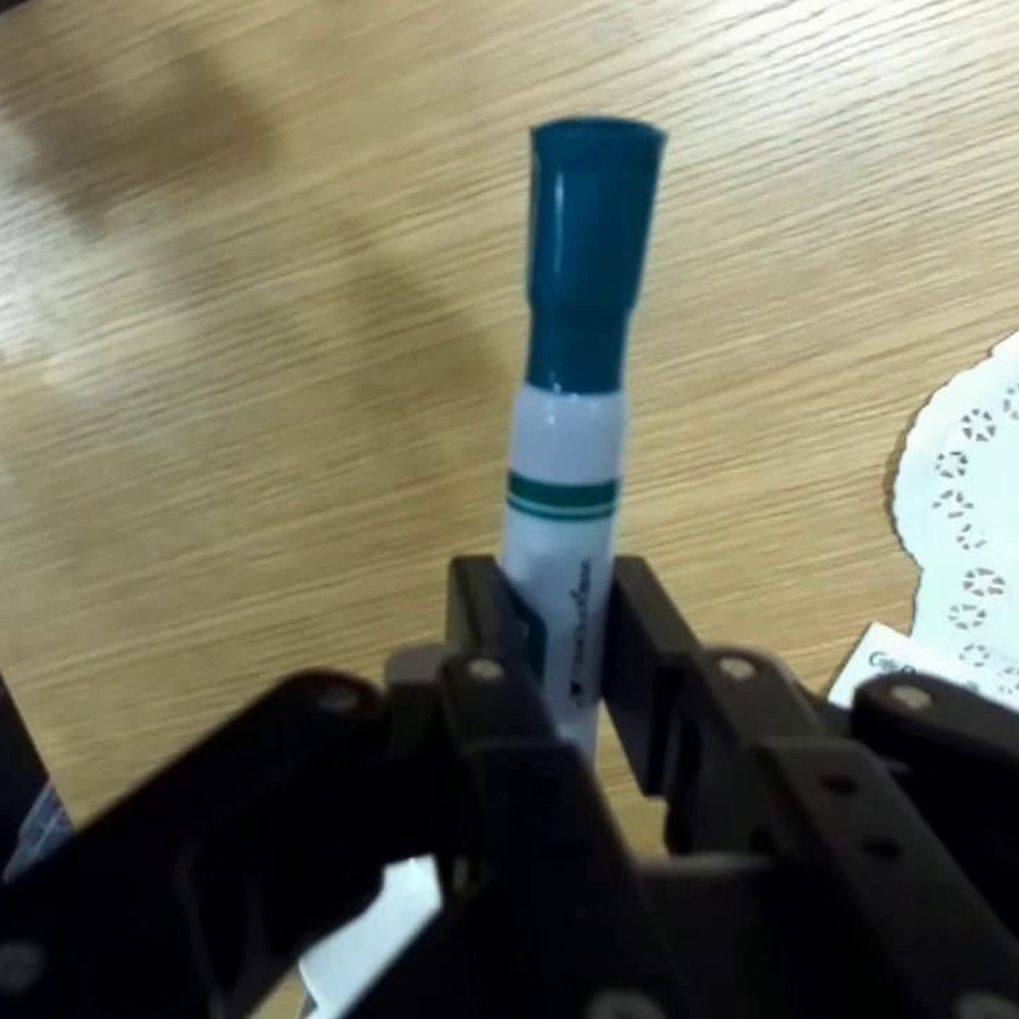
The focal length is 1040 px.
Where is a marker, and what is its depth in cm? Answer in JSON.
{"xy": [597, 153], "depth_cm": 13.7}
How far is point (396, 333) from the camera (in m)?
0.404
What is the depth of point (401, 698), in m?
0.130
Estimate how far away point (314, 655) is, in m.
0.450
